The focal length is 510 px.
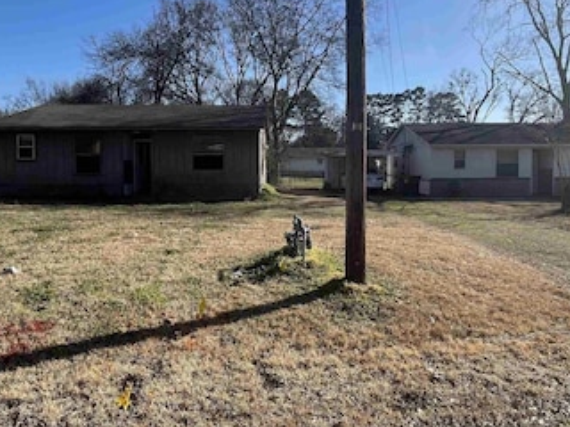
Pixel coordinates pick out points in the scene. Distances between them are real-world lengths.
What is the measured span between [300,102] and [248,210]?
838 inches

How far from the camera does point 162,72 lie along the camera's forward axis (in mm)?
33776

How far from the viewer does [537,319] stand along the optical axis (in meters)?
5.07

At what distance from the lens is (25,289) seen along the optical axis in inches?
224

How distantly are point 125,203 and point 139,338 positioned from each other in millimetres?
12669

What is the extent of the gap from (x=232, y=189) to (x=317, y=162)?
37647 millimetres

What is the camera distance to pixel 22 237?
916 cm

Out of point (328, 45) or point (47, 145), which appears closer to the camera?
point (47, 145)

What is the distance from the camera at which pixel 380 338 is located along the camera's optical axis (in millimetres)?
4473

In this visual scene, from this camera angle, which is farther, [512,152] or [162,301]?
[512,152]

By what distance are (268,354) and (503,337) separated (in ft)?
6.87

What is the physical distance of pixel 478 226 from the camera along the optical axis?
1287cm

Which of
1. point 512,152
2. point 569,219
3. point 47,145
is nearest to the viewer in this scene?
point 569,219

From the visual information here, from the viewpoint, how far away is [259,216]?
44.8 feet

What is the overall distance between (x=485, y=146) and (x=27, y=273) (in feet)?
70.2

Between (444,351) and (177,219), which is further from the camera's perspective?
(177,219)

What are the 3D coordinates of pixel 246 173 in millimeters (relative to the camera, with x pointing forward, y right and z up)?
(18064, -1356, 1470)

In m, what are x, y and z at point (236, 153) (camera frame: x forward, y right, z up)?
(17.97, -1.73, 2.15)

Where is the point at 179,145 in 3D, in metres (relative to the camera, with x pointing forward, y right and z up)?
(17.85, -3.71, 2.45)

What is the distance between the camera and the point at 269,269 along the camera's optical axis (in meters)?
6.44

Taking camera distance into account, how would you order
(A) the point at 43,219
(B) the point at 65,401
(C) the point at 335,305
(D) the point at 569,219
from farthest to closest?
(D) the point at 569,219 > (A) the point at 43,219 > (C) the point at 335,305 > (B) the point at 65,401

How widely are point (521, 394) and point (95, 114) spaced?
59.2ft

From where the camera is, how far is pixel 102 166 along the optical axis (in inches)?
709
